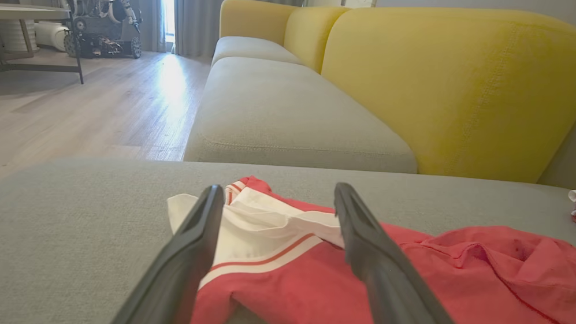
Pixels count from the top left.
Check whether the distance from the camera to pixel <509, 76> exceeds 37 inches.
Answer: No
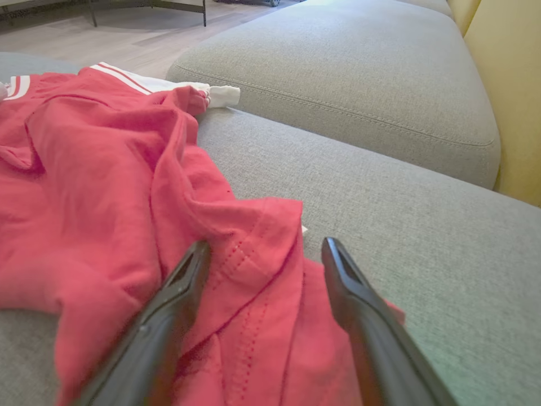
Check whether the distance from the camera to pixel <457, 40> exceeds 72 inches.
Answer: No
